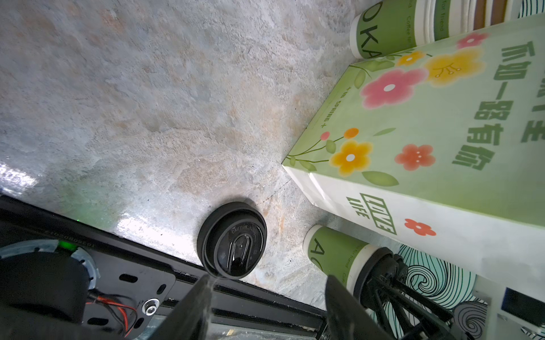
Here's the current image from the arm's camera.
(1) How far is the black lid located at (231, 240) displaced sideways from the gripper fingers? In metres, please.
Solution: Maybe 0.043 metres to the left.
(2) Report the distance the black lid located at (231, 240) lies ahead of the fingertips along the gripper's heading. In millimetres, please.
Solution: 103 millimetres from the fingertips.
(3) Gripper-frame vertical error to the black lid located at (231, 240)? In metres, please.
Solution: Move the gripper 0.076 metres down.
